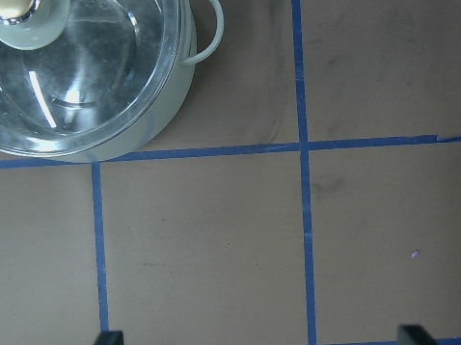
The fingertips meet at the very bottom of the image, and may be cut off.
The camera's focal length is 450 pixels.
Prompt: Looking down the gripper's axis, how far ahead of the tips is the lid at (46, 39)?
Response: 20.5 cm

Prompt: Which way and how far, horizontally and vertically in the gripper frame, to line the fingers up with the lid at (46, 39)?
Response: 15.2 cm to the left; 14.5 cm up

